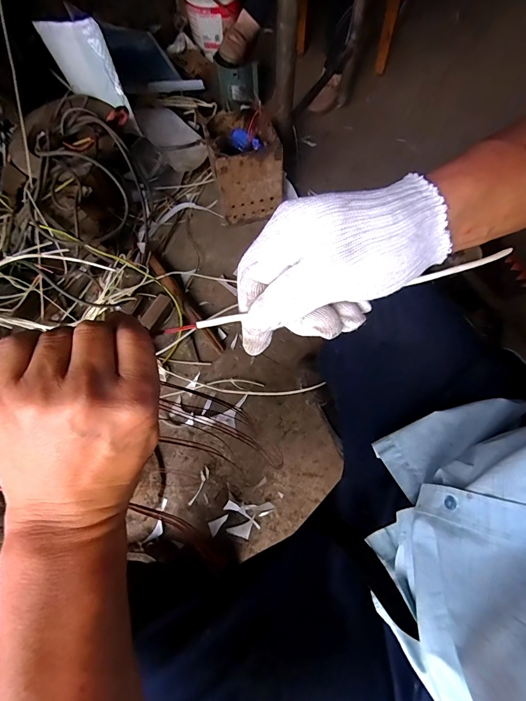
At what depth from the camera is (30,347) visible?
0.625 ft

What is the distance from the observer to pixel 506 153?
20.4 centimetres

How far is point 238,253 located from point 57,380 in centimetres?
95.1

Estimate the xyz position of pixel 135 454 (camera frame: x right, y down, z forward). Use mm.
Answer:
(-73, 60, 200)

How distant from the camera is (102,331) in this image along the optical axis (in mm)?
202

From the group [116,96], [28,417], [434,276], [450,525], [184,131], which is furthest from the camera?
[184,131]

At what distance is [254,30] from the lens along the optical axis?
1.18 m

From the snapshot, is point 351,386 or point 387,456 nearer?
point 387,456

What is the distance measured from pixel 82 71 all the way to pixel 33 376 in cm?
122.8

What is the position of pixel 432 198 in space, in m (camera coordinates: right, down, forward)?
(0.094, -0.084, 0.193)

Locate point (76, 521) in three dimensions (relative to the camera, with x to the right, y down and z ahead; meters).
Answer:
(-0.101, 0.093, 0.190)

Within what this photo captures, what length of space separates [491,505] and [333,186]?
1.15 meters

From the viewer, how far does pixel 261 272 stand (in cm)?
22.0

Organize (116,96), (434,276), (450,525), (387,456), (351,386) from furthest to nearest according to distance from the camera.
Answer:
(116,96) > (351,386) > (387,456) > (450,525) > (434,276)

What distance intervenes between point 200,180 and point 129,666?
125.0 cm

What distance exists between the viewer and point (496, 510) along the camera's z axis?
0.27 metres

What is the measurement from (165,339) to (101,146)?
0.54 m

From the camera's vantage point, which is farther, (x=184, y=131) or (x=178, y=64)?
(x=178, y=64)

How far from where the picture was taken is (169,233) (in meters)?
1.14

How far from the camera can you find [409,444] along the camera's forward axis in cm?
41.9

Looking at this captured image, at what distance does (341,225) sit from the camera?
0.620ft

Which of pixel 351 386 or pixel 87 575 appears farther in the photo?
pixel 351 386

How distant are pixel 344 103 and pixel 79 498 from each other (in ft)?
5.05
